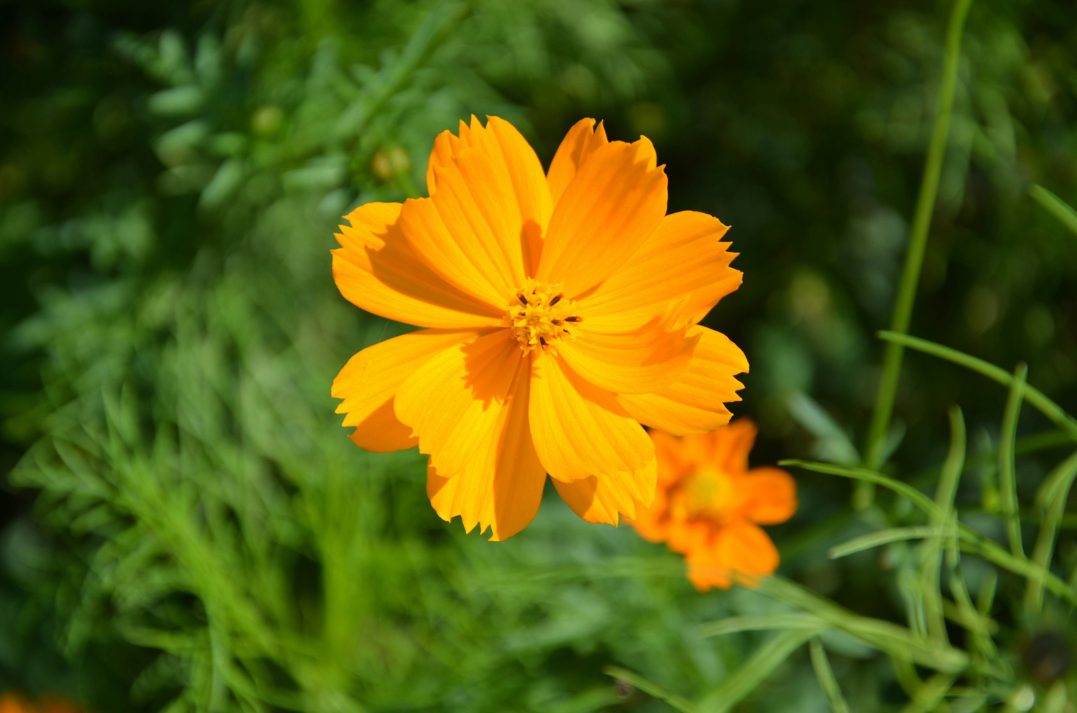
### How wide do my fingers need to spread to hold the overlapping petal located at 496,468?
1.6 cm.

### How wide is the flower disc florets located at 541,316, so I know how far to open the claw?
1.0 cm.

### What width must the gripper clear to close on the bright orange petal located at 483,213?
a. 3.7 cm b. 6.6 cm c. 2.0 cm d. 12.0 cm
c.

### real length of the overlapping petal located at 496,468?
a. 1.3 cm b. 2.6 cm c. 0.4 cm d. 0.7 cm
b.

